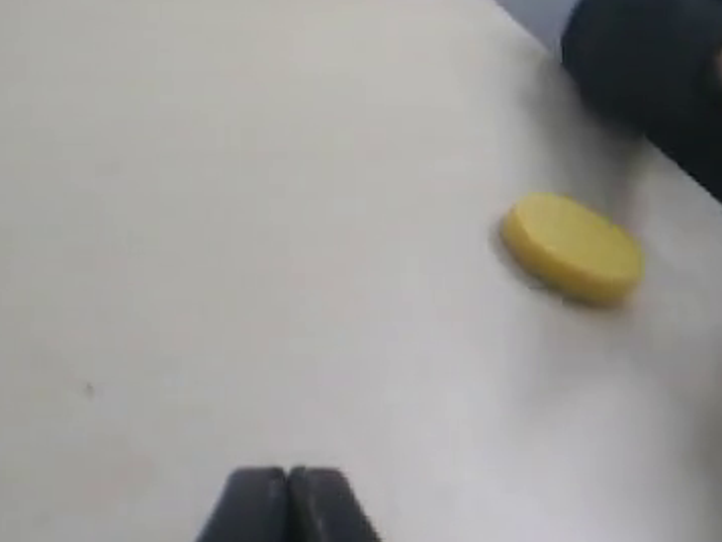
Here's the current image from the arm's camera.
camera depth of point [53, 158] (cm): 57.9
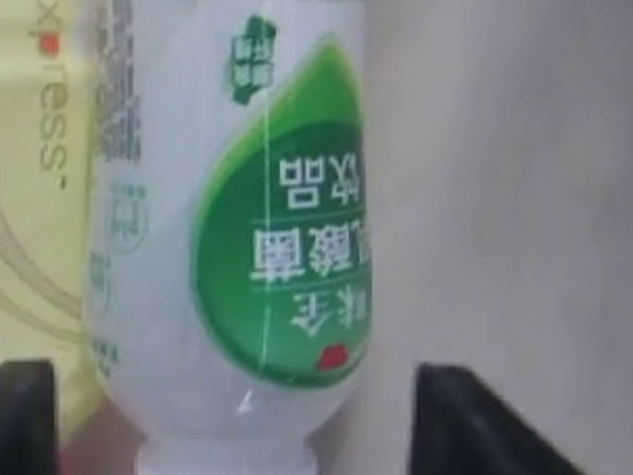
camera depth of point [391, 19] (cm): 23.8
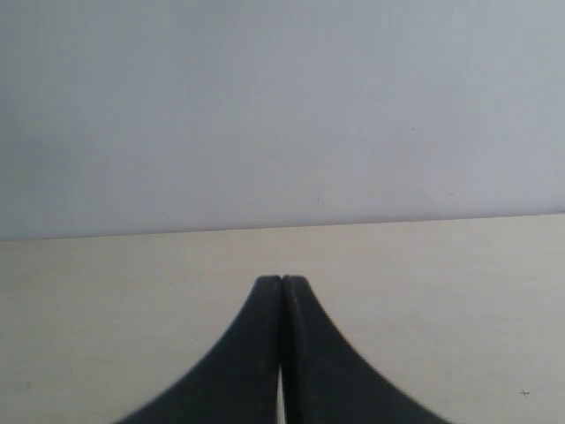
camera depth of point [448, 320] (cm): 50.2
